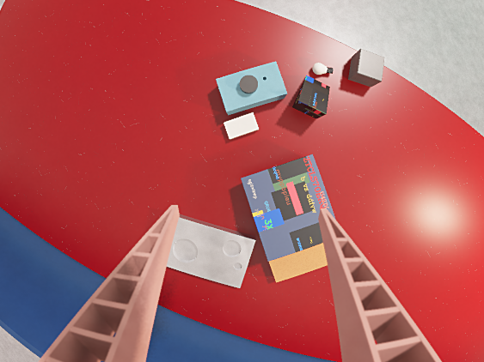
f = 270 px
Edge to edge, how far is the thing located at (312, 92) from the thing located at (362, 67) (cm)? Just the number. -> 4
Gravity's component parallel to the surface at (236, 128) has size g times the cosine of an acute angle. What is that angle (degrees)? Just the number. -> 90
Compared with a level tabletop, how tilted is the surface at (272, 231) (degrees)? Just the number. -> 14
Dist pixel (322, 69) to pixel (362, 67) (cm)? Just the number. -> 7
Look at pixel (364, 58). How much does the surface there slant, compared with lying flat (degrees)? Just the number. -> 1
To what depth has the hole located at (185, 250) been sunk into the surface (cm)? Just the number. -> 1
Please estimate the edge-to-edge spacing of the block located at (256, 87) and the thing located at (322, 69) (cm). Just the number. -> 6
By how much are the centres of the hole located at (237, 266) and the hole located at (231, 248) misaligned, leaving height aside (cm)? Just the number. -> 4
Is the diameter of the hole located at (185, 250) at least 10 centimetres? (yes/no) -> No.
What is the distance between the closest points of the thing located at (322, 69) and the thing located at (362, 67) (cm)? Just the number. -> 3
